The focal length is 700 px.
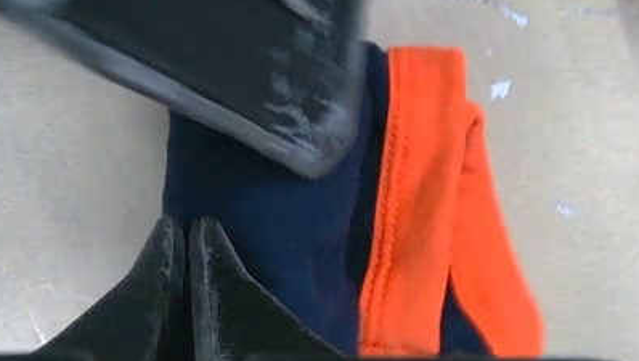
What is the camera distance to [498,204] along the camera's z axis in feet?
0.67

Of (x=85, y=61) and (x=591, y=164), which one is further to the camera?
(x=591, y=164)

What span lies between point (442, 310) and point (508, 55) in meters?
0.07

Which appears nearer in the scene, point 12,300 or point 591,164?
point 12,300

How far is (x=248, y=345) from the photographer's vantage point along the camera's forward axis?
8.2 cm

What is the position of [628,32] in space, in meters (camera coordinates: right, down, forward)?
(0.087, -0.043, 0.216)

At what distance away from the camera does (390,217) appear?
0.18m

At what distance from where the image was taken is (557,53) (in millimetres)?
211

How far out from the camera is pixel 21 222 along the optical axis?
0.579 feet

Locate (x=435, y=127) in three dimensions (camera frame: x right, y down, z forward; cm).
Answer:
(2.8, -1.4, 18.5)

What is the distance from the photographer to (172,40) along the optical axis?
0.10 metres

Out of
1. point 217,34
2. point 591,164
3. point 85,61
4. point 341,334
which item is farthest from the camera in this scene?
point 591,164

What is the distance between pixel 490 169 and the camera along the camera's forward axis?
0.20 metres

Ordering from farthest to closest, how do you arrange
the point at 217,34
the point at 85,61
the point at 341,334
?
the point at 341,334 > the point at 217,34 > the point at 85,61

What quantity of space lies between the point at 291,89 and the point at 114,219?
8.4 cm

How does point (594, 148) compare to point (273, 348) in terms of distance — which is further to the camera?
point (594, 148)

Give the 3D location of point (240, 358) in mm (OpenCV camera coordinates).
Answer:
(-9, 20, 77)

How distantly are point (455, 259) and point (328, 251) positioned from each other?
0.04 m

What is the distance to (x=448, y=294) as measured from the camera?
0.19 metres

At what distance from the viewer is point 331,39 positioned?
0.394 feet

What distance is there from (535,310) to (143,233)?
10.5 cm

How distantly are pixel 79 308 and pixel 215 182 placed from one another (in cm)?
6.0
